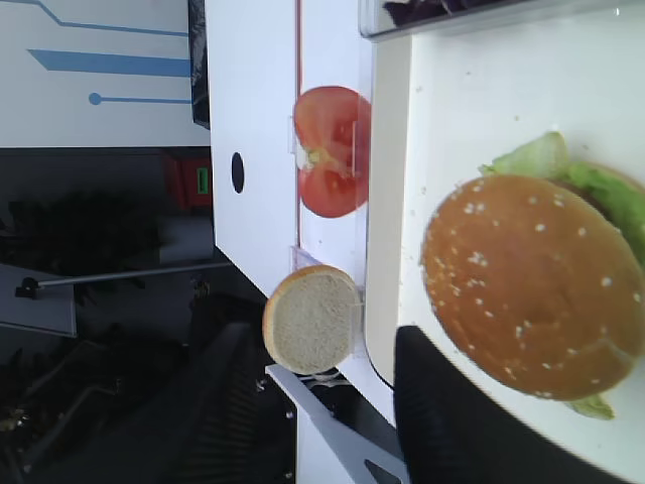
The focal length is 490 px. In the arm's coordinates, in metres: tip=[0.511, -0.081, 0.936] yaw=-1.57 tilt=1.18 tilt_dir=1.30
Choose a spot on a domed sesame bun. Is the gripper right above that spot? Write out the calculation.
Domed sesame bun: at (534, 281)
Where the gripper would land: (623, 314)
Gap right in the image ≈ -0.022 m
Gap up in the image ≈ 0.007 m
Image right, in the arm's axes = (cos(yaw), sin(yaw)) = (cos(-1.57), sin(-1.57)) = (0.001, -1.000)
Image up, in the arm's axes = (-sin(yaw), cos(yaw)) = (1.000, 0.001)
Move = gap right × image right + gap up × image up = -0.022 × (0.001, -1.000) + 0.007 × (1.000, 0.001) = (0.007, 0.022) m
Goal = tip + move = (0.511, -0.081) + (0.007, 0.022) = (0.518, -0.059) m
Distance to move = √(0.007² + 0.022²) = 0.023 m
Lined up (within 0.02 m)? 0.023 ≥ 0.02, so no
